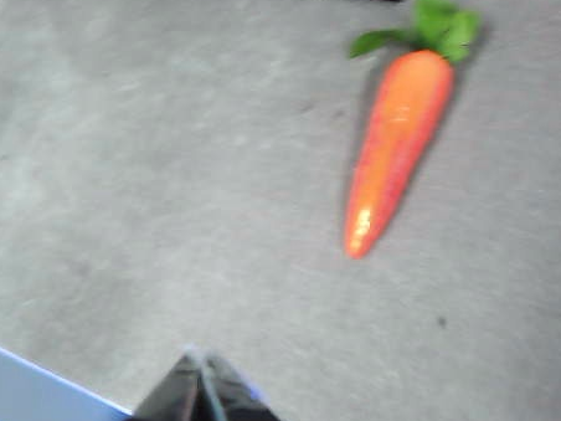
In this wrist-cam shot, is the carrot at x=416, y=86 on the left or the right side of the fingers?
=> right
How far do you have to raise or lower the gripper, in its own frame, to point straight at the carrot at x=416, y=86 (cm)?
=> up by 4.5
Project the fingertip-to-carrot at x=416, y=86 vector onto the approach axis: how long is it (cm)?
=> 25.5
